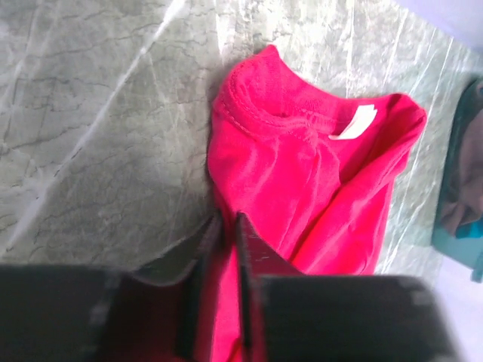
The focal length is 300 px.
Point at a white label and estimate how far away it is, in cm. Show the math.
Pixel: (364, 116)
Edges: (340, 139), (373, 107)
Apparent span = √((373 - 340)² + (139 - 107)²) = 46 px
Real span ≈ 3.1 cm
Distance from the camera = focal length · real span / apparent span = 300 · 3.1 / 46 = 20.2 cm
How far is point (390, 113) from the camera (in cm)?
24.1
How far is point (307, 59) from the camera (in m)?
0.17
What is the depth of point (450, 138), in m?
0.45
